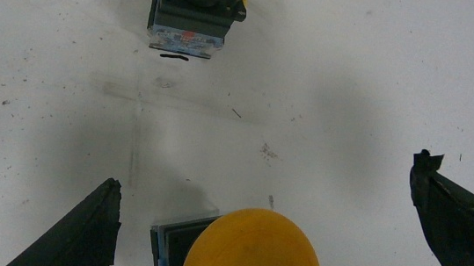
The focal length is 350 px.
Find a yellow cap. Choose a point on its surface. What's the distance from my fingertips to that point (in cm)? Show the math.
Where the fingertips would meet: pixel (251, 179), depth ≈ 10.0 cm
Yellow cap: pixel (251, 259), depth ≈ 8.7 cm
Forward = object depth - fingertip depth = 8.7 - 10.0 = -1.3 cm
Right of the fingertips ≈ -0.1 cm
Down from the fingertips ≈ 1.7 cm
Distance = √(forward² + right² + down²) = √((-1.3)² + (-0.1)² + 1.7²) = 2.1 cm
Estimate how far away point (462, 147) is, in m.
0.23
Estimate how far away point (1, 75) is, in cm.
15.3
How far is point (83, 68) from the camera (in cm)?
16.5
